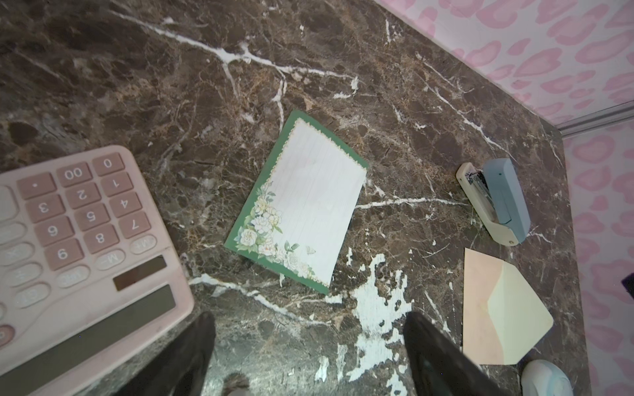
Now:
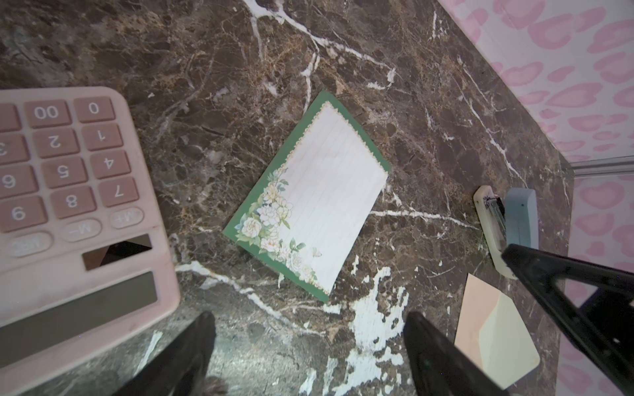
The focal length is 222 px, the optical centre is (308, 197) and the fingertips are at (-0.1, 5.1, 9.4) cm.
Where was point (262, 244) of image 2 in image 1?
[259, 250]
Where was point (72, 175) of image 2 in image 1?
[97, 218]
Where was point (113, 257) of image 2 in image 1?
[138, 277]
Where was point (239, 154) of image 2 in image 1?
[229, 177]
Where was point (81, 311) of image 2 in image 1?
[118, 322]
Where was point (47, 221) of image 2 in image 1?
[84, 257]
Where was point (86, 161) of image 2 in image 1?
[106, 205]
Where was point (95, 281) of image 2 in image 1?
[126, 298]
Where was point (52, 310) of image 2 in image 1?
[97, 324]
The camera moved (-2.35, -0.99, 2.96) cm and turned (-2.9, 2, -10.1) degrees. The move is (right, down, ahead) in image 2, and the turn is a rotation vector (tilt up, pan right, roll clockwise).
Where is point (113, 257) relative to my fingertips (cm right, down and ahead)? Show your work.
Same point in image 1: (138, 277)
Lens distortion: small, but non-square pixels can throw off triangulation
Depth by eye ≈ 13.3 cm
Right of the camera ≈ -11.7 cm
Down from the camera ≈ 3.3 cm
From the fingertips = (right, down, depth) - fingertips = (-11.7, 3.3, 13.3) - (-0.1, 5.1, 9.4) = (-11.6, -1.8, 3.9) cm
If I closed now, would that point be between the fingertips? no
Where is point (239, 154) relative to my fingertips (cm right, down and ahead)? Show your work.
Same point in image 1: (229, 177)
Lens distortion: small
Corrected for the turn = (229, 177) rotated by (2.9, -2, 10.1) degrees = (225, 151)
Disparity in x = 225 - 239 = -14 px
Pixels from centre = 225 - 308 = -83 px
Depth = (focal length · move right - pixels from centre · move ahead) / disparity = (222 · (-2.35) - (-83) · 2.96) / (-14) = (-521.7 - (-245.68)) / (-14) = -276.02 / (-14) = 19.7 cm
Right of the camera ≈ -6.1 cm
Down from the camera ≈ -3.6 cm
From the fingertips = (right, down, depth) - fingertips = (-6.1, -3.6, 19.7) - (-0.1, 5.1, 9.4) = (-6.0, -8.7, 10.3) cm
If I closed now, would that point be between the fingertips? no
